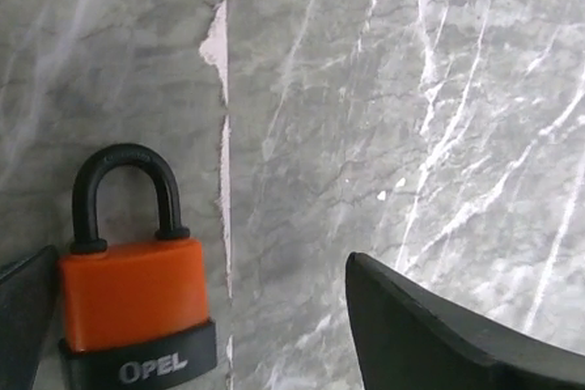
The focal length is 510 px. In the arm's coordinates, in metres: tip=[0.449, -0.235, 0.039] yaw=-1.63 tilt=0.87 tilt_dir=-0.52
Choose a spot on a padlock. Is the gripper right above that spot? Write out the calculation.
Padlock: pixel (139, 325)
Where the gripper would land: (191, 257)
Error right in the picture ≈ -0.018 m
Error up in the picture ≈ -0.017 m
Picture right, in the arm's axes = (cos(yaw), sin(yaw)) = (cos(-1.63), sin(-1.63)) = (-0.059, -0.998)
Picture up, in the arm's axes = (-sin(yaw), cos(yaw)) = (0.998, -0.059)
Move = error right × picture right + error up × picture up = -0.018 × (-0.059, -0.998) + (-0.017) × (0.998, -0.059) = (-0.016, 0.019) m
Goal = tip + move = (0.449, -0.235) + (-0.016, 0.019) = (0.433, -0.216) m
Distance to move = √((-0.016)² + 0.019²) = 0.025 m
Lined up (within 0.02 m)? 0.025 ≥ 0.02, so no
